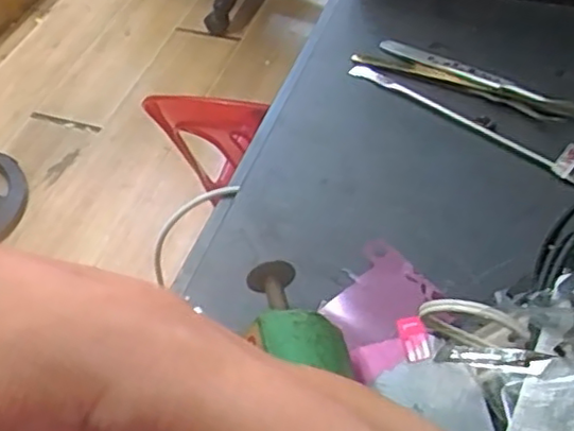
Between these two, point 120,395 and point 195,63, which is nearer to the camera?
point 120,395

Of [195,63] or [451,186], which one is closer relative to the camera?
[451,186]

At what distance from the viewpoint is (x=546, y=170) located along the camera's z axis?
349 mm

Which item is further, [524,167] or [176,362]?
[524,167]

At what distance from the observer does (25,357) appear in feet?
0.347

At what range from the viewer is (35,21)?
1.837m

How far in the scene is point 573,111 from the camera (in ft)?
1.195

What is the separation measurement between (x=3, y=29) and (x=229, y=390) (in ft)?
6.253

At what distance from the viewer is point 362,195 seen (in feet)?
1.159

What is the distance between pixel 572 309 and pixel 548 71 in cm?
19.0

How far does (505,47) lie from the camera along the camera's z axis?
40.8 cm

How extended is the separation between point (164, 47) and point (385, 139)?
1.471m

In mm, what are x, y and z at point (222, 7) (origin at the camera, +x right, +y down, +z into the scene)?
(-157, -504, 1684)

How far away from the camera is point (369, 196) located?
0.352 m

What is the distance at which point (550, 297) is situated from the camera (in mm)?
249

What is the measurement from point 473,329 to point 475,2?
10.27 inches

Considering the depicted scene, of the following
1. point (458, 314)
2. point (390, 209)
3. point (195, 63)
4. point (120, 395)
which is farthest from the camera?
point (195, 63)

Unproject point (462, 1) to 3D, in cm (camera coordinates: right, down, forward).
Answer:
(11.1, -13.6, 44.7)

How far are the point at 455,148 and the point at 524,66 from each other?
0.073 m

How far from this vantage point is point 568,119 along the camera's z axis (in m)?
0.366

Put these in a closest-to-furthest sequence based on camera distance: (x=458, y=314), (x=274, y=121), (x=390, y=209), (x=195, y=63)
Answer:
1. (x=458, y=314)
2. (x=390, y=209)
3. (x=274, y=121)
4. (x=195, y=63)

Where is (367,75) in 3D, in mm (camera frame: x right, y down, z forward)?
(47, -81, 408)
